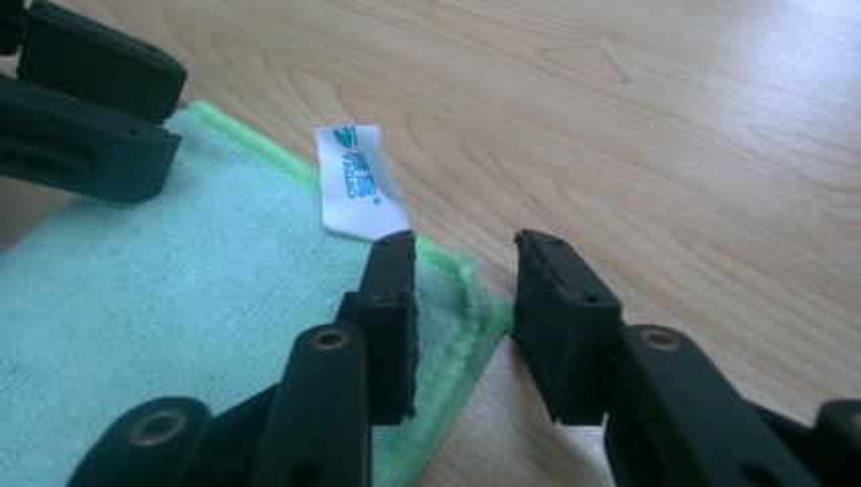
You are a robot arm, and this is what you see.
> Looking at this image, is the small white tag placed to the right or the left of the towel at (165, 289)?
right
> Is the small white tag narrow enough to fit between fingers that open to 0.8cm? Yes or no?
no
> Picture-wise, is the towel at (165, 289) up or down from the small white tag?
down
